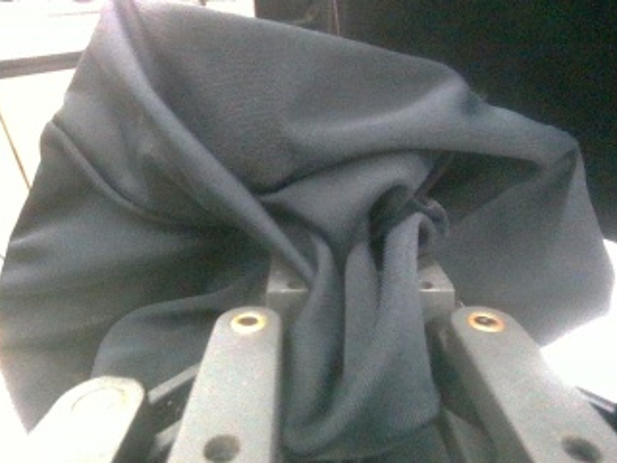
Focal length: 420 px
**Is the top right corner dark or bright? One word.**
Dark

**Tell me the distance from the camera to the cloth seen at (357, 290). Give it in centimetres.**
8.1

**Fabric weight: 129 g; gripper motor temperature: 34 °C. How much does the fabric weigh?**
129 g

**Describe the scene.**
A robot gripper with grey metal fingers is holding a bunched-up piece of dark blue-grey fabric. The fabric spreads out and folds across most of the view. Behind it, the background is dark at the upper right and bright white at the left and lower right.

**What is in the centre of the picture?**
It is a crumpled piece of dark blue-grey fabric.

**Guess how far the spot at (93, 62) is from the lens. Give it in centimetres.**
9.6

